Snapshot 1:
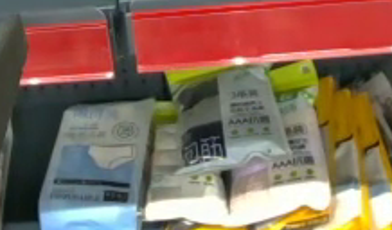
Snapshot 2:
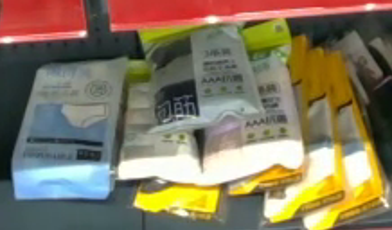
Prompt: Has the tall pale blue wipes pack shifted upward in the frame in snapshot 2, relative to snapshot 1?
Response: yes

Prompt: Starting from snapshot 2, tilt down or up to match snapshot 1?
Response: up

